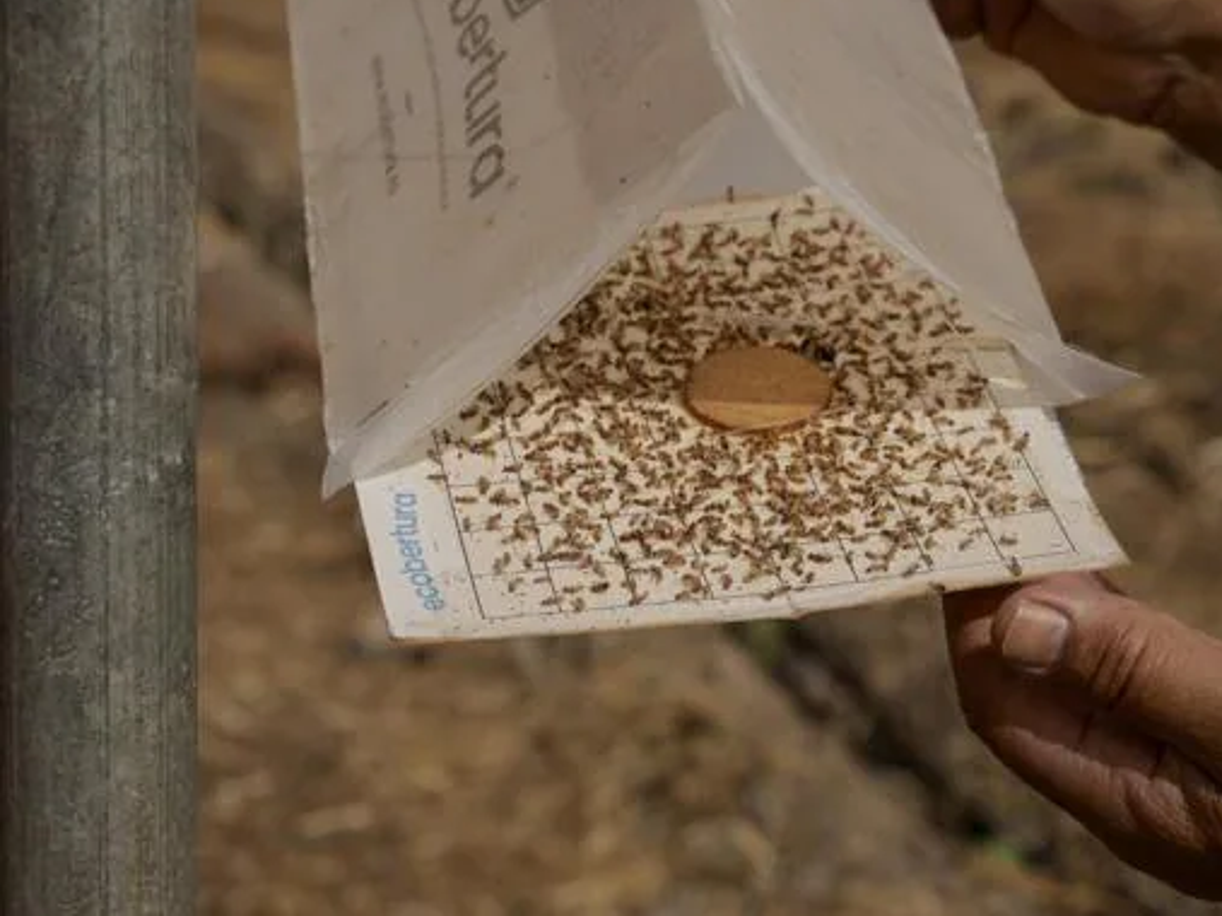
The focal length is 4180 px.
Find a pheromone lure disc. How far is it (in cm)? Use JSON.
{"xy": [758, 389], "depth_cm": 111.6}
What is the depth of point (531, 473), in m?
1.08
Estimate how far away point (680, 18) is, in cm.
103.6
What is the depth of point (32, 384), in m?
0.93
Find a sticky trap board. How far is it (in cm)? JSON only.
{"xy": [714, 497], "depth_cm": 107.5}
